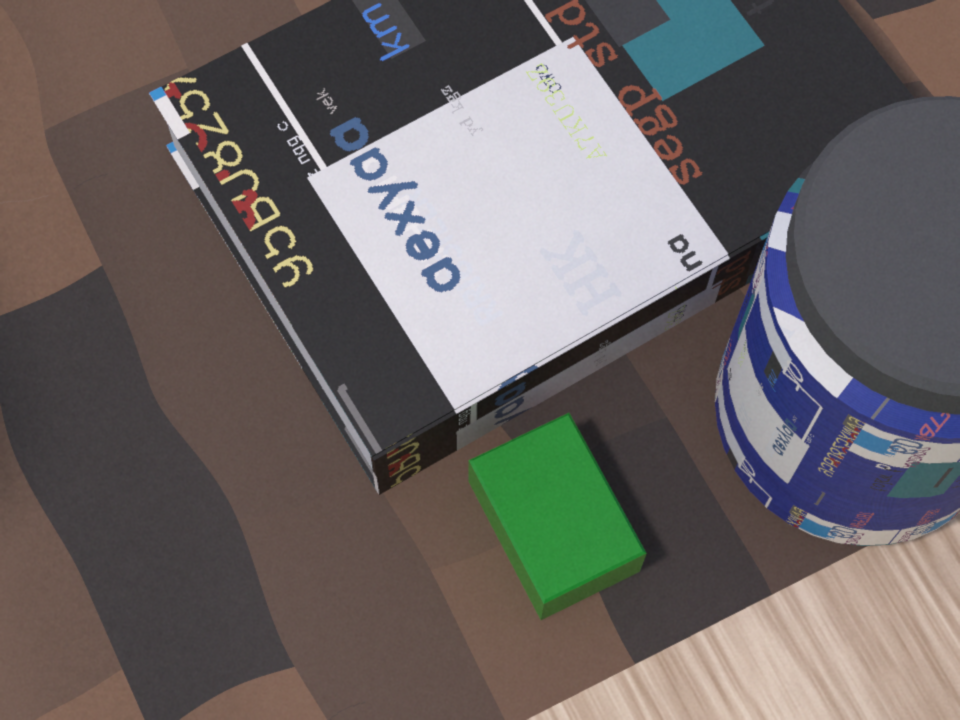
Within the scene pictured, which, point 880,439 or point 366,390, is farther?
point 366,390

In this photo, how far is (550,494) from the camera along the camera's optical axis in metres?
0.474

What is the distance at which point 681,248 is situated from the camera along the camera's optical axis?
487 mm

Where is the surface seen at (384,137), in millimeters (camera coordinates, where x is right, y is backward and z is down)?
(-26, -498, -61)

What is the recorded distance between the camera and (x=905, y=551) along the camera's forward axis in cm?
49.0

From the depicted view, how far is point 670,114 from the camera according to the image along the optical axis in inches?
19.75

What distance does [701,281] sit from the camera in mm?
491

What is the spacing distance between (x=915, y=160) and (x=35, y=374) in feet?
0.820

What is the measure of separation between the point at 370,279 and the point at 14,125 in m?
0.129

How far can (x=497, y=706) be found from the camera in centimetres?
47.5

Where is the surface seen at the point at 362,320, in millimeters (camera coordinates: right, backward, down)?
(-31, -479, -10)

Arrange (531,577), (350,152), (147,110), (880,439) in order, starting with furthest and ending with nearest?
(147,110) > (350,152) > (531,577) > (880,439)

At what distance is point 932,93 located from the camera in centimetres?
54.1

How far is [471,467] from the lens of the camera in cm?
47.9

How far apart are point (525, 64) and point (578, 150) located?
0.031m

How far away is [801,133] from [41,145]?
221 mm

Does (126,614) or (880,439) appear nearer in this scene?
(880,439)

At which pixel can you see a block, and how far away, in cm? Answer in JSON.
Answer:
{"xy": [555, 516], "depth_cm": 47.2}
